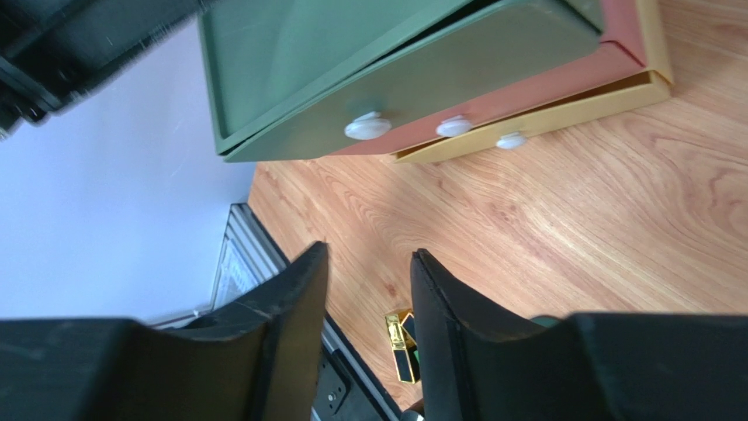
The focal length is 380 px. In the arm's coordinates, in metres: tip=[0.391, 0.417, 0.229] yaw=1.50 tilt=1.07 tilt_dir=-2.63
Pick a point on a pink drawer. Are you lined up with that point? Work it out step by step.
Pink drawer: at (616, 62)
Where the gripper would land, going straight down: (558, 218)
Offset right in the image ≈ 0.064 m
Offset up in the image ≈ 0.079 m
Image right, in the arm's axes = (cos(yaw), sin(yaw)) = (cos(1.50), sin(1.50)) = (0.071, 0.997)
Image up, in the arm's axes = (-sin(yaw), cos(yaw)) = (-0.997, 0.071)
Move = offset right * image right + offset up * image up = 0.064 * (0.071, 0.997) + 0.079 * (-0.997, 0.071) = (-0.074, 0.069) m
Goal = tip + move = (0.391, 0.417) + (-0.074, 0.069) = (0.317, 0.486) m
Distance to move = sqrt((-0.074)^2 + 0.069^2) = 0.101 m
Lined up (within 0.02 m)? 0.101 >= 0.02, so no
